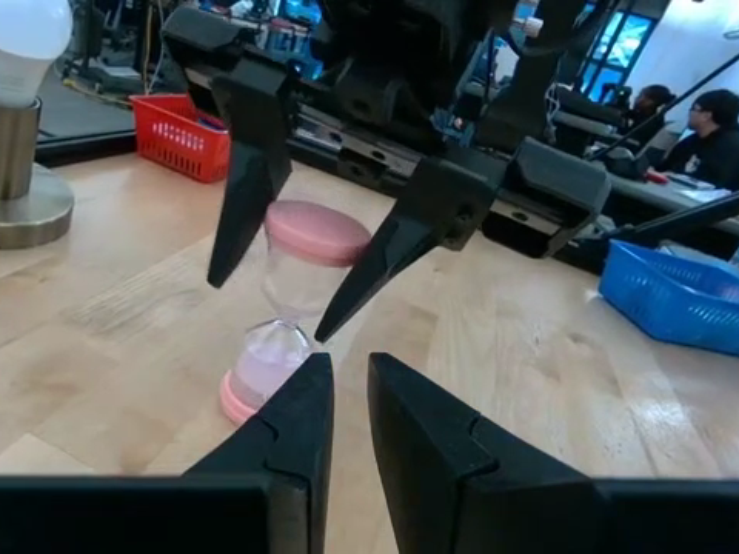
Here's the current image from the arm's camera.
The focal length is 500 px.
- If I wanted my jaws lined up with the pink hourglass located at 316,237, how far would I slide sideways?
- 0.2 in to the left
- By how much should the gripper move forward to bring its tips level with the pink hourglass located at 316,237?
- 3.4 in
